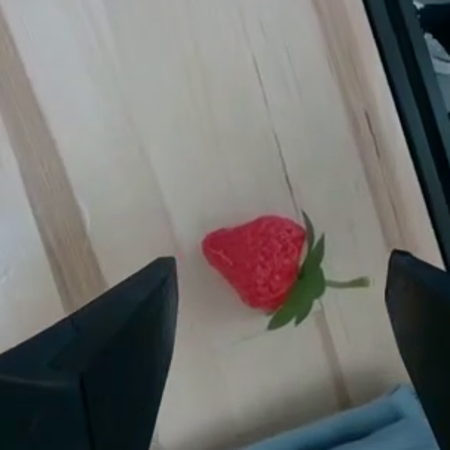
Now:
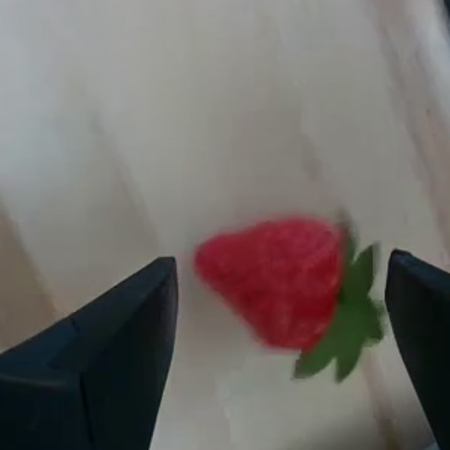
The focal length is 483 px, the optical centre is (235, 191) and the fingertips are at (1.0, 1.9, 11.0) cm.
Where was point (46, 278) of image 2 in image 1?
[100, 258]
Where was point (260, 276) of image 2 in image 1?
[246, 256]
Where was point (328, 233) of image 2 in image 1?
[296, 227]
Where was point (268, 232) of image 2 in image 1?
[254, 227]
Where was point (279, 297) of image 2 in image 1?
[259, 270]
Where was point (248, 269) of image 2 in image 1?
[239, 254]
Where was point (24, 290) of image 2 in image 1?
[85, 267]
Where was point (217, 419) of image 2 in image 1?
[214, 372]
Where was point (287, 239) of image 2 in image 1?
[267, 232]
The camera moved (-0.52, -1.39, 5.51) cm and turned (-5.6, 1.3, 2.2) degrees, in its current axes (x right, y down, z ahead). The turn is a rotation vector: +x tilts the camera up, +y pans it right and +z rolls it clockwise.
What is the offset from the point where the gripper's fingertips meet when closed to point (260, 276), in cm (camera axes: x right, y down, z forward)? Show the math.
Same point in image 1: (246, 256)
Lens distortion: small
With the camera's turn undone = (246, 256) rotated by (5.6, -1.3, -2.2) degrees = (237, 208)
Shift in y = 208 − 276 = -68 px
Pixels from centre = 208 − 191 = 17 px
Depth = (focal length × move down − pixels from centre × move ahead) ÷ shift = (483 × (-1.39) − 17 × 5.51) ÷ (-68) = (-671.37 − 93.67) ÷ (-68) = -765.04 ÷ (-68) = 11.3 cm
Right of the camera = (x − centre x) × depth ÷ focal length = (260 − 235) × 11.3 ÷ 483 = 0.6 cm
Down from the camera = (y − centre y) × depth ÷ focal length = (276 − 191) × 11.3 ÷ 483 = 2.0 cm
From the fingertips = (right, down, depth) − fingertips = (0.6, 2.0, 11.3) − (1.0, 1.9, 11.0) = (-0.4, 0.1, 0.3) cm
Between the fingers? yes
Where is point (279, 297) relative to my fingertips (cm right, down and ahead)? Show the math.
Same point in image 1: (259, 270)
Lens distortion: small
With the camera's turn undone = (259, 270) rotated by (5.6, -1.3, -2.2) degrees = (250, 221)
Shift in y = 221 − 297 = -76 px
Pixels from centre = 221 − 191 = 30 px
Depth = (focal length × move down − pixels from centre × move ahead) ÷ shift = (483 × (-1.39) − 30 × 5.51) ÷ (-76) = (-671.37 − 165.3) ÷ (-76) = -836.67 ÷ (-76) = 11.0 cm
Right of the camera = (x − centre x) × depth ÷ focal length = (279 − 235) × 11.0 ÷ 483 = 1.0 cm
Down from the camera = (y − centre y) × depth ÷ focal length = (297 − 191) × 11.0 ÷ 483 = 2.4 cm
From the fingertips = (right, down, depth) − fingertips = (1.0, 2.4, 11.0) − (1.0, 1.9, 11.0) = (0.0, 0.5, 0.0) cm
Between the fingers? yes
